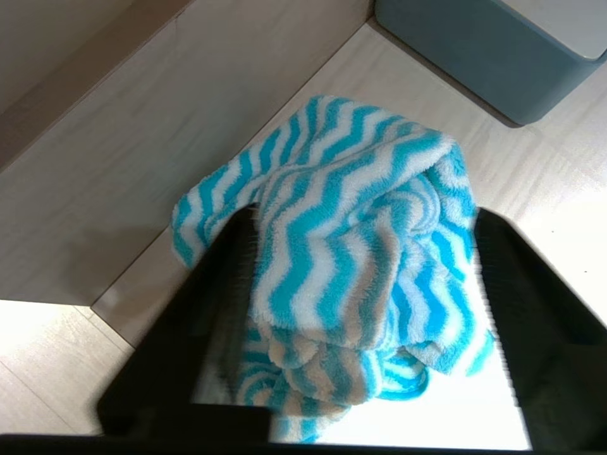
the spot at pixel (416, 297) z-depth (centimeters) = 19.9
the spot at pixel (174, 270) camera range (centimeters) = 29.1
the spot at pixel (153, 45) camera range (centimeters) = 17.5
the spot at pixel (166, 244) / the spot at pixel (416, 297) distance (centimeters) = 18.4
